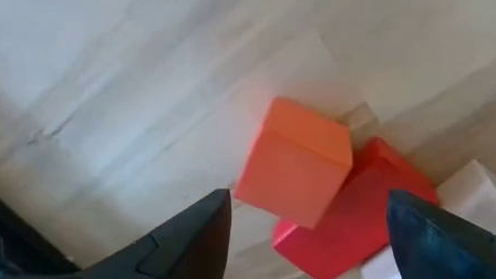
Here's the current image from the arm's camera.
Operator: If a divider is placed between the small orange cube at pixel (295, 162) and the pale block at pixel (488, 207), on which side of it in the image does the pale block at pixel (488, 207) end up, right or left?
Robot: right
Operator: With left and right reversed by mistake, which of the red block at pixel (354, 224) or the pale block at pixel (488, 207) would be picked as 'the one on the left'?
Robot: the pale block
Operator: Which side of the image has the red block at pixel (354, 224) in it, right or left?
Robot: right
